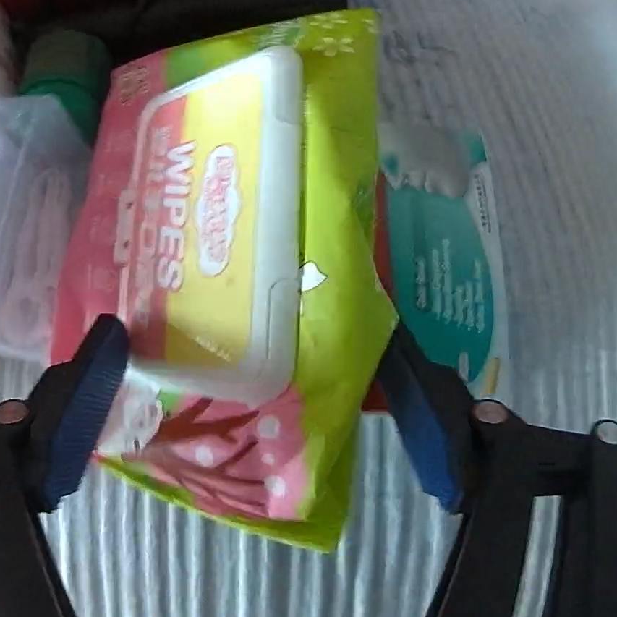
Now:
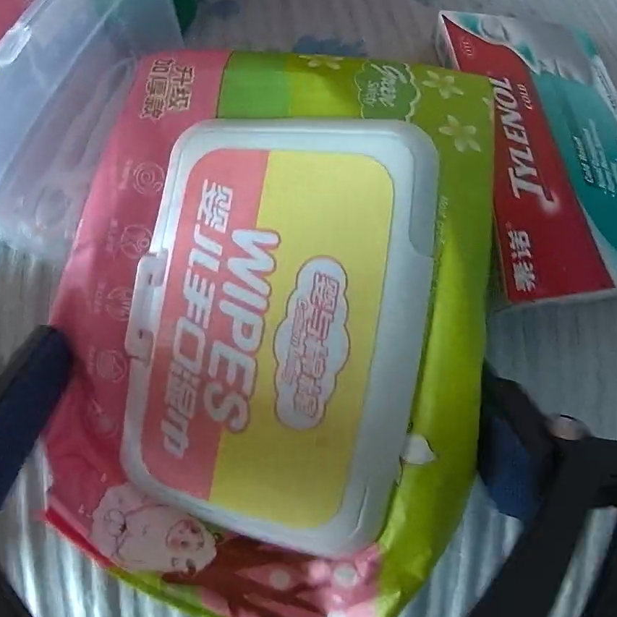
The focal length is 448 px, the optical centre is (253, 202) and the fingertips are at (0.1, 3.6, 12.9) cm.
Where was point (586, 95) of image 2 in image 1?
[449, 211]
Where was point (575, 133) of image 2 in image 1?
[420, 254]
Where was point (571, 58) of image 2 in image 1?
[448, 167]
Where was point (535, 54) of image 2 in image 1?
[402, 166]
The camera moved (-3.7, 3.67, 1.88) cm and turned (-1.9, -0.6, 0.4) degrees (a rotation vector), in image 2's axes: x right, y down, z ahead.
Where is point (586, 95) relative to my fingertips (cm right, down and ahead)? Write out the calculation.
Match in image 1: (449, 211)
Lens distortion: too large to triangulate
Depth by eye ≈ 12.1 cm
Right of the camera ≈ 11.6 cm
Down from the camera ≈ -3.7 cm
From the fingertips = (right, down, depth) - fingertips = (11.6, -3.7, 12.1) - (0.1, 3.6, 12.9) = (11.5, -7.3, -0.8) cm
Between the fingers? no
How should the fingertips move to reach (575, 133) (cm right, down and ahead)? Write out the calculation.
Match in image 1: (420, 254)
Lens distortion: too large to triangulate
Depth by eye ≈ 11.6 cm
Right of the camera ≈ 10.4 cm
Down from the camera ≈ -2.2 cm
From the fingertips = (right, down, depth) - fingertips = (10.4, -2.2, 11.6) - (0.1, 3.6, 12.9) = (10.3, -5.8, -1.3) cm
Between the fingers? no
